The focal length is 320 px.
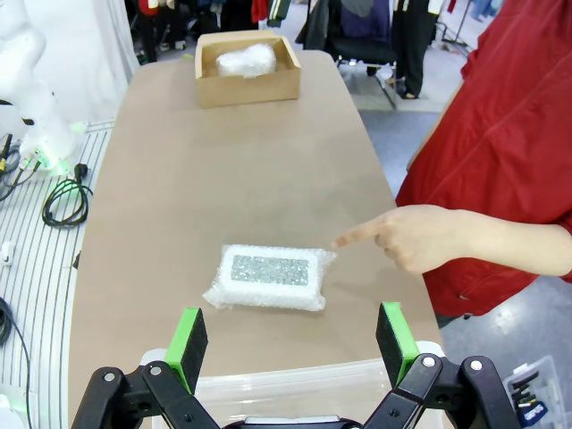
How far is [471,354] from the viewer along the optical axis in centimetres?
129.0

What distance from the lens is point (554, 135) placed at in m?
0.335

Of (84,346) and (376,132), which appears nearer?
(84,346)

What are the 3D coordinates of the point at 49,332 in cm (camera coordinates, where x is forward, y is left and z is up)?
(54.1, 51.1, -23.8)

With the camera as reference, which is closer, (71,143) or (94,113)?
(71,143)

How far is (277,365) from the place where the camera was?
43.3 cm

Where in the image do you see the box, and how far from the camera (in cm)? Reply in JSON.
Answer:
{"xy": [248, 91], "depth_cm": 72.1}

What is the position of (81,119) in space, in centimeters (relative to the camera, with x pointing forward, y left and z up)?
(176.7, 134.1, 67.0)

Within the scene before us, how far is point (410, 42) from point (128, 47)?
200.7 centimetres

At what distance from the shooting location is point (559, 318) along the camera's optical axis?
4.509ft

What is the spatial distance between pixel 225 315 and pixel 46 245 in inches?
21.51

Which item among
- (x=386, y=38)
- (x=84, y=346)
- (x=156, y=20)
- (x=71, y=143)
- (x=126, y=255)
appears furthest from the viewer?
(x=156, y=20)

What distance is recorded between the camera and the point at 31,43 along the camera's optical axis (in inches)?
19.72

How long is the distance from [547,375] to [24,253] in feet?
7.077

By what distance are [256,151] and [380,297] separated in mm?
376

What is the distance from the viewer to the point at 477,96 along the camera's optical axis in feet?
1.520

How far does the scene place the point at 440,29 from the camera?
3.241 m

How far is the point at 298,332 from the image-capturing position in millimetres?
462
